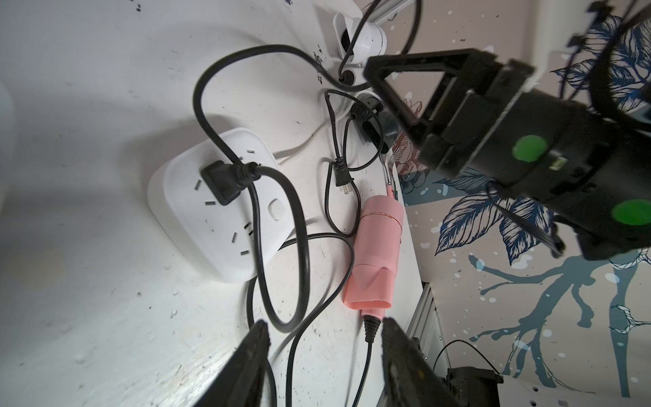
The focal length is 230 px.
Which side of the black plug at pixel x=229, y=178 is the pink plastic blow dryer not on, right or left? left
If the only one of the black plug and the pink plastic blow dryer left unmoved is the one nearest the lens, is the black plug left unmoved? yes
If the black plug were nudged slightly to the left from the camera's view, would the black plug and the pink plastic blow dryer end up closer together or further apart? further apart
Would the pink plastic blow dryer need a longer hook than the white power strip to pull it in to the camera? yes
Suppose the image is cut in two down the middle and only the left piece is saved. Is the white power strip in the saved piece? yes
